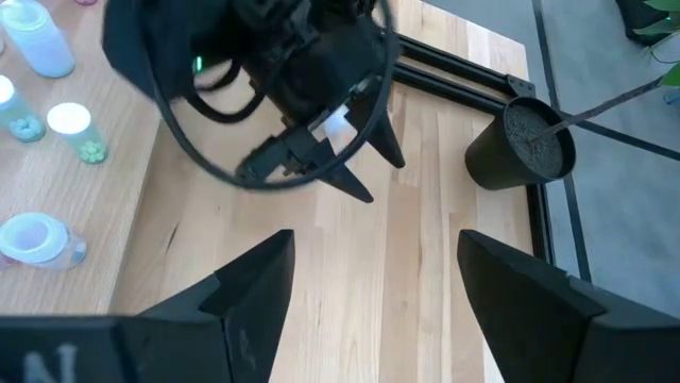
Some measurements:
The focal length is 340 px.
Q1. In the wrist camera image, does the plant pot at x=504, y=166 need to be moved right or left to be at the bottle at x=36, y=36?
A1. Left.

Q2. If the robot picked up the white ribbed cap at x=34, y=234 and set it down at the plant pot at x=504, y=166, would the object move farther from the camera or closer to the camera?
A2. Farther.

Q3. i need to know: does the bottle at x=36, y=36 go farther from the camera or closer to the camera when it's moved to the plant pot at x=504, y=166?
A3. Farther.

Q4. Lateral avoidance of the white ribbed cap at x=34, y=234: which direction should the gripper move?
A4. Right.

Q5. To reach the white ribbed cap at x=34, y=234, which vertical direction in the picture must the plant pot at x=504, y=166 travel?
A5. Down.

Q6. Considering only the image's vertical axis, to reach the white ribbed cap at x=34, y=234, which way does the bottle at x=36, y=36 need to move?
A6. Down.

